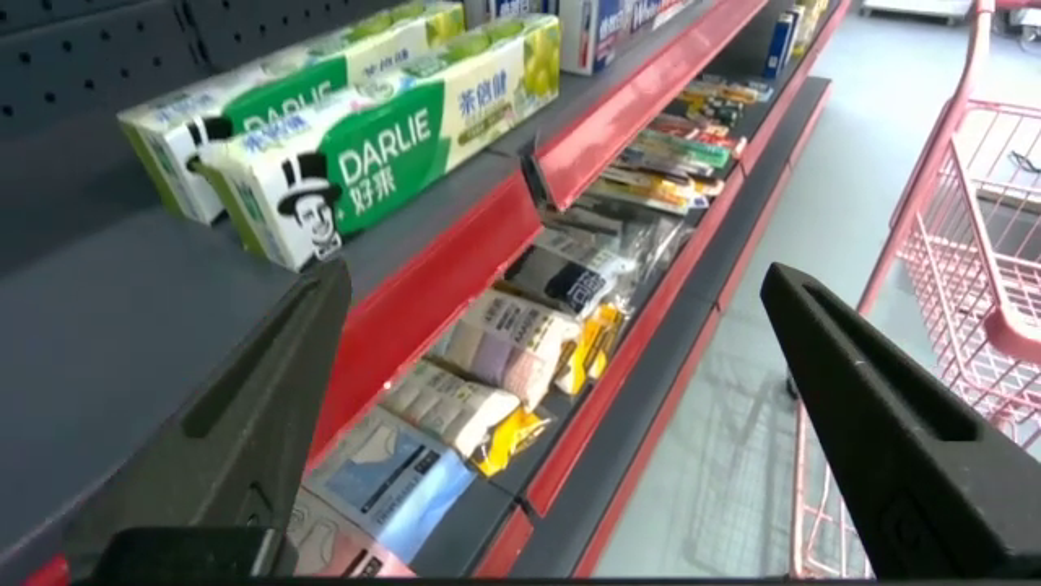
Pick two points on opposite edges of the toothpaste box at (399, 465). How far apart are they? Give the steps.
Real span ≈ 11.5 cm
Edge pixels: (356, 523), (424, 433)
Span in pixels = √((424 − 356)² + (523 − 433)²) = 113 px
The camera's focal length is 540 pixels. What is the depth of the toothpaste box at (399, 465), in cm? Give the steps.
Distance from the camera = focal length × real span / span in pixels = 540 × 11.5 / 113 = 55.0 cm
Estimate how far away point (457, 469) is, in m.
0.59
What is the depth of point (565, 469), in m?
0.66
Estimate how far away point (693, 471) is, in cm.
117.4
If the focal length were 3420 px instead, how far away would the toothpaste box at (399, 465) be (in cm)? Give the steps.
Distance from the camera = focal length × real span / span in pixels = 3420 × 11.5 / 113 = 348.1 cm
